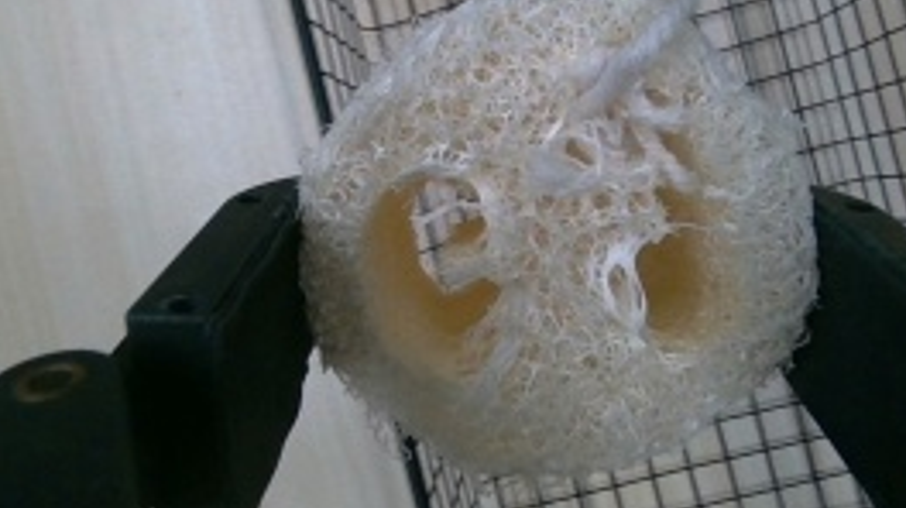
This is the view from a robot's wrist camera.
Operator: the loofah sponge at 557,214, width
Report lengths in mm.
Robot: About 56 millimeters across.
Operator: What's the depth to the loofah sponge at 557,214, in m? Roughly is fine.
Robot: Its depth is about 0.08 meters.
